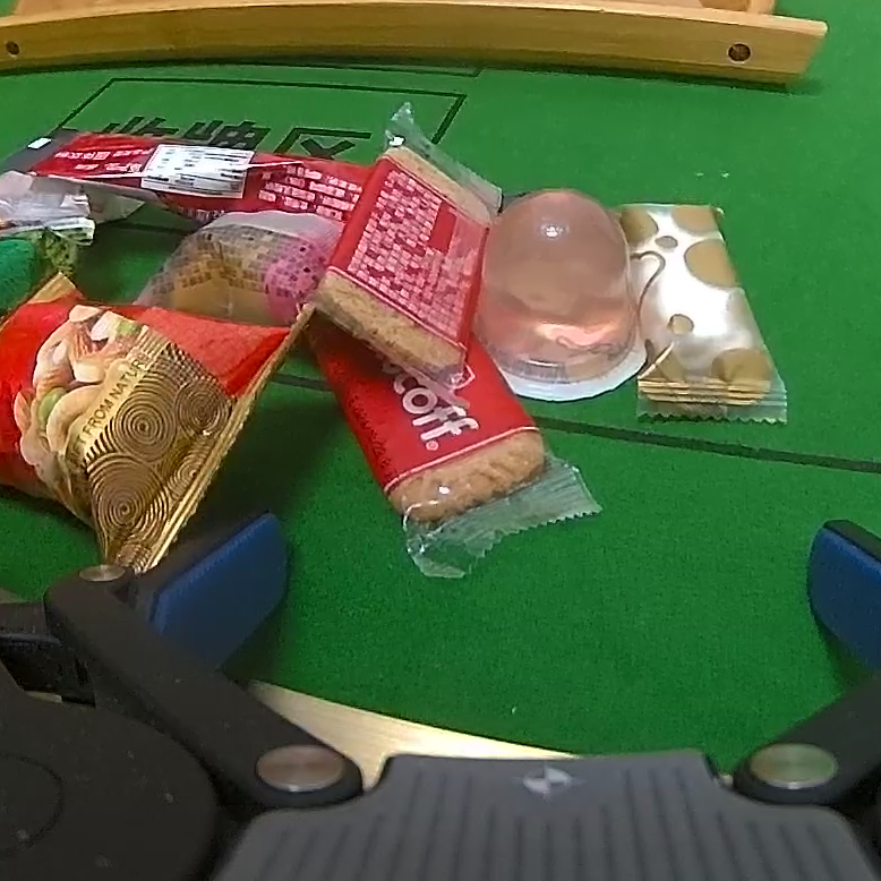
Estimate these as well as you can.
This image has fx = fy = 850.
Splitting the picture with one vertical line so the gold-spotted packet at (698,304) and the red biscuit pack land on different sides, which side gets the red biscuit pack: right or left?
left

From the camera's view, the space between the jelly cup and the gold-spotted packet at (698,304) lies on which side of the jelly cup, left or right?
right

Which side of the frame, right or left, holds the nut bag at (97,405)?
left

